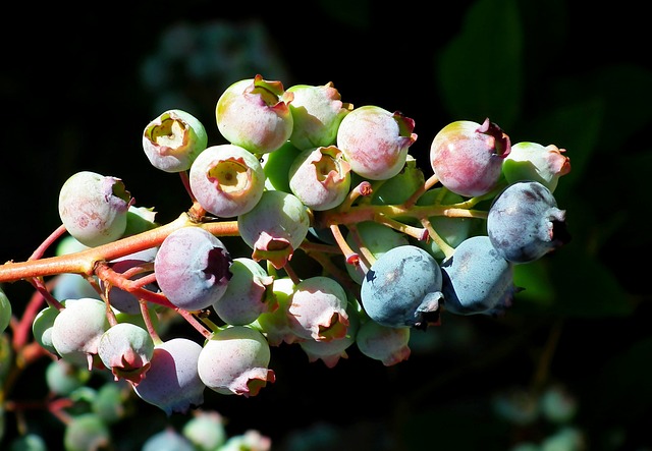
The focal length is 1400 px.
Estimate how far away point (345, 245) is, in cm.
22.8
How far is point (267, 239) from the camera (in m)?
0.22
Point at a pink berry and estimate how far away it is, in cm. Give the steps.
Position in the image: (193, 268)
Endpoints: (185, 227), (199, 309)
Span in pixels = √((199 - 185)² + (309 - 227)²) = 83 px
True span ≈ 1.3 cm
Distance = focal length × true span / span in pixels = 1400 × 1.3 / 83 = 21.9 cm
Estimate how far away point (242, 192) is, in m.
0.22
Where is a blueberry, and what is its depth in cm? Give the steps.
Position in the image: (402, 288)
Endpoints: (383, 325), (423, 249)
Span in pixels = √((423 - 383)² + (325 - 249)²) = 86 px
True span ≈ 1.3 cm
Distance = focal length × true span / span in pixels = 1400 × 1.3 / 86 = 21.2 cm
